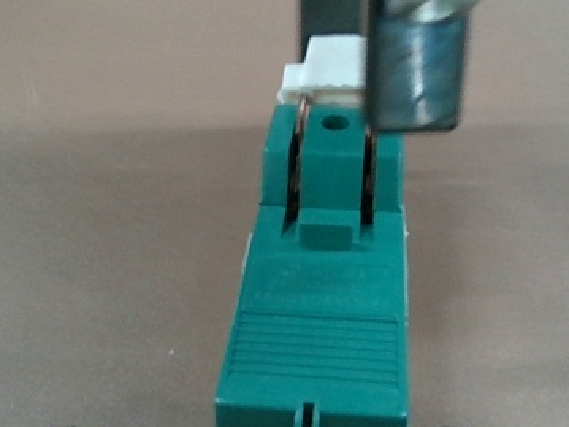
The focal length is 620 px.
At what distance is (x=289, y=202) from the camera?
187 mm

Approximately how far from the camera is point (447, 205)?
0.764ft

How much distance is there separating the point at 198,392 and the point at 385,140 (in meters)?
0.09

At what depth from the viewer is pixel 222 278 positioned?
20.7cm

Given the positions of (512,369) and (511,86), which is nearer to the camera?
(512,369)

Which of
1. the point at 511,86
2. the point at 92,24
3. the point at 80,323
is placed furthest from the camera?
the point at 92,24

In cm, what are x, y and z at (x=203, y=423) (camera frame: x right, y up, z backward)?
(-2.2, -5.7, -16.4)

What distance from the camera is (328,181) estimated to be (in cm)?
17.9

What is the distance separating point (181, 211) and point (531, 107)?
0.17 metres

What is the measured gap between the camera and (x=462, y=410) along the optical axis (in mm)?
164

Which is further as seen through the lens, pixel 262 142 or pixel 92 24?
pixel 92 24

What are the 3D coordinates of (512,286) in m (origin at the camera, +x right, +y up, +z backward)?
(0.075, -0.024, -0.199)

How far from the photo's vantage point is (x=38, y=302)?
202 mm

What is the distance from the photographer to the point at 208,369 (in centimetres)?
17.8

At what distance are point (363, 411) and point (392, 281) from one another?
40mm

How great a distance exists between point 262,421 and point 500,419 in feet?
0.22

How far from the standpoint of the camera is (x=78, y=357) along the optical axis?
18.3 cm

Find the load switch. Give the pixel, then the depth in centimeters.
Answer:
(319,305), 15.5 centimeters
